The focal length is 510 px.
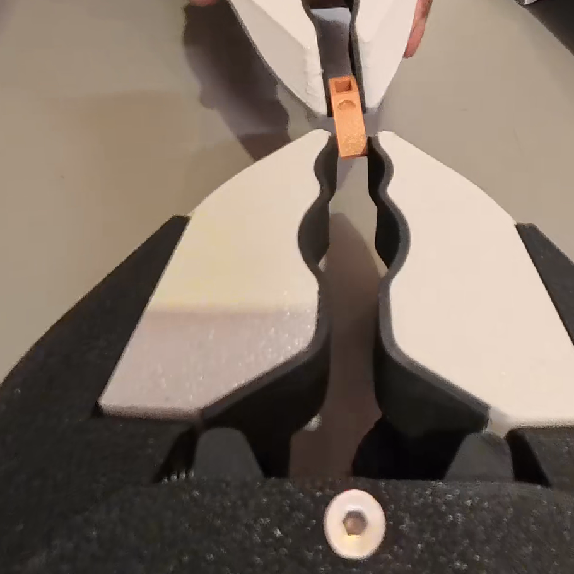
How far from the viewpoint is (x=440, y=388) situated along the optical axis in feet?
0.23

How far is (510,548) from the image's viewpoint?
53 millimetres

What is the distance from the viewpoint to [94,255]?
207mm

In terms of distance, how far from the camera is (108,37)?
247mm

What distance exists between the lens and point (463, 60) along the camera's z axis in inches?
9.20

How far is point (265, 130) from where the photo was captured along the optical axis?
0.732 feet
